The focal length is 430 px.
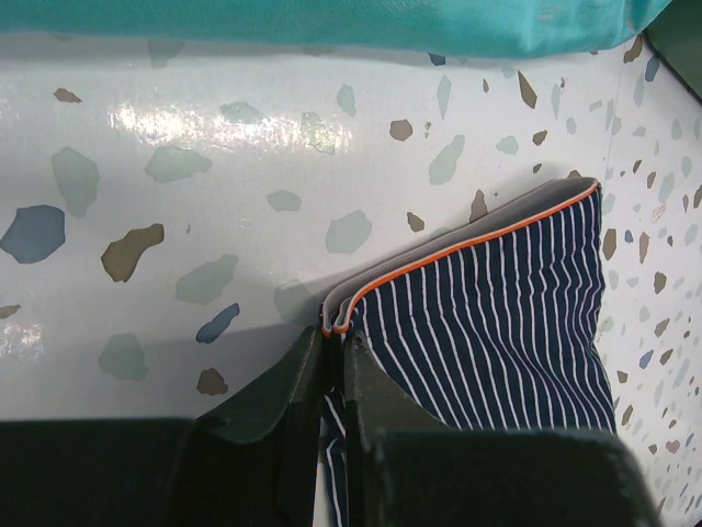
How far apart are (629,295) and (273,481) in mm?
278

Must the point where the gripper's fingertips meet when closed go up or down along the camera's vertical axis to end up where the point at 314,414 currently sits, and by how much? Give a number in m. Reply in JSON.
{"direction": "down", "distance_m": 0.019}

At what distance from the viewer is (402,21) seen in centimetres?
11.8

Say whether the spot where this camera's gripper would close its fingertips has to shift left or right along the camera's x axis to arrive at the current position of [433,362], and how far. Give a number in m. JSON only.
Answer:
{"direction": "right", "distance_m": 0.040}

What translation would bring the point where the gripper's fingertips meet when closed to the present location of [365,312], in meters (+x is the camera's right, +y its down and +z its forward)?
(0.011, -0.008, 0.010)

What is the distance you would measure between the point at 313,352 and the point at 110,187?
70 mm

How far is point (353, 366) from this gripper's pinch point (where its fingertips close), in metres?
0.043

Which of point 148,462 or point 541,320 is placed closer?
point 148,462

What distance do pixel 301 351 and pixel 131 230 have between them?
5.8 cm

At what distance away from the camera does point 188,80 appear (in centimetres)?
11.7

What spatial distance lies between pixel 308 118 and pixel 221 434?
0.104 m

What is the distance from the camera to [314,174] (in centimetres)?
14.3

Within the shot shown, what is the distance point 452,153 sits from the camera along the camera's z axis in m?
0.172

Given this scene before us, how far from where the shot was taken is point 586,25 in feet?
0.526

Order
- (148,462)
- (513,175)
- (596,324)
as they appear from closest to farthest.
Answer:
(148,462) < (513,175) < (596,324)

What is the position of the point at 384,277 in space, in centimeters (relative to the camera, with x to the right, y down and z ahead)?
(1.0, 0.4, 15.8)

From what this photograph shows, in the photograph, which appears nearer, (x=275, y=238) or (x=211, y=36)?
(x=211, y=36)

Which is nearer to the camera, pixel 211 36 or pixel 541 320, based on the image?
pixel 211 36

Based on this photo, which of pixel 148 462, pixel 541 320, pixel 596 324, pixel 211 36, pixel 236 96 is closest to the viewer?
pixel 148 462

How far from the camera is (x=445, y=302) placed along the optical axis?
0.591ft

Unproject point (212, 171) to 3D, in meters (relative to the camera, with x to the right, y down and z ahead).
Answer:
(-0.043, -0.028, 0.125)

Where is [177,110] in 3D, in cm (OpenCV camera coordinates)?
(-5.0, -4.3, 11.7)

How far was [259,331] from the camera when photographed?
143mm

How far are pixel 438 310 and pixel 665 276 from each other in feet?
0.699

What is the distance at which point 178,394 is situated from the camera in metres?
0.133

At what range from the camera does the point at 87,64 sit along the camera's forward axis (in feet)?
0.345
